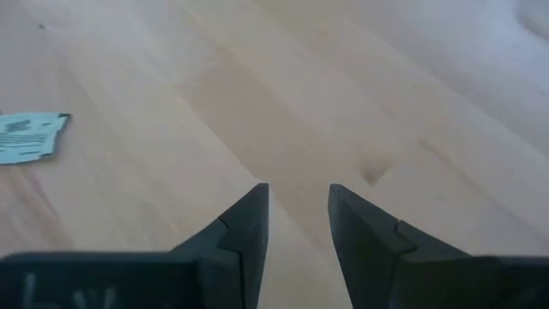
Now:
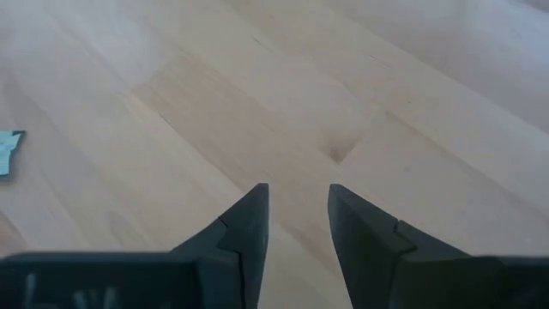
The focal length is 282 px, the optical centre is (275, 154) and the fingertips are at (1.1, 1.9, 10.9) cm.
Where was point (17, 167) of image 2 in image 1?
[60, 148]
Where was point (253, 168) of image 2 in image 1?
[283, 175]
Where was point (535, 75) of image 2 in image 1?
out of view
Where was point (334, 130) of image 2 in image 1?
[369, 151]
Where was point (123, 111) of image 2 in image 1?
[165, 107]
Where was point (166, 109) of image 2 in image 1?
[206, 110]
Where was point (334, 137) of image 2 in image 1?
[368, 158]
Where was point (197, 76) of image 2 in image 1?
[238, 82]
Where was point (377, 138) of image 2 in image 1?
[411, 164]
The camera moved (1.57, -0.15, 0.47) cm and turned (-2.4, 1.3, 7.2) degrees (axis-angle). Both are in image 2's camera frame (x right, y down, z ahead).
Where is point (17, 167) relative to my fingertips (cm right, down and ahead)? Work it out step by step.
In image 1: (60, 148)
Lens distortion: small
Corrected for the turn = (60, 148) rotated by (2.4, -1.3, -7.2) degrees = (50, 164)
Parallax in x = 50 − 17 = 33 px
Pixels from centre = 50 − 275 = -225 px
Depth = (focal length × move right − pixels from centre × move ahead) ÷ parallax = (282 × 1.57 − (-225) × 0.47) ÷ 33 = (442.74 − (-105.75)) ÷ 33 = 548.49 ÷ 33 = 16.6 cm
Right of the camera ≈ -15.5 cm
Down from the camera ≈ 0.8 cm
From the fingertips = (right, down, depth) − fingertips = (-15.5, 0.8, 16.6) − (1.1, 1.9, 10.9) = (-16.6, -1.1, 5.7) cm
Between the fingers? no
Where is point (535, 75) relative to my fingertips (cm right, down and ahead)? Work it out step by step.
In image 1: out of view, so can't triangulate
Depth ≈ 16.1 cm
Right of the camera ≈ 15.1 cm
Down from the camera ≈ -4.6 cm
From the fingertips = (right, down, depth) − fingertips = (15.1, -4.6, 16.1) − (1.1, 1.9, 10.9) = (14.0, -6.5, 5.2) cm
Between the fingers? no
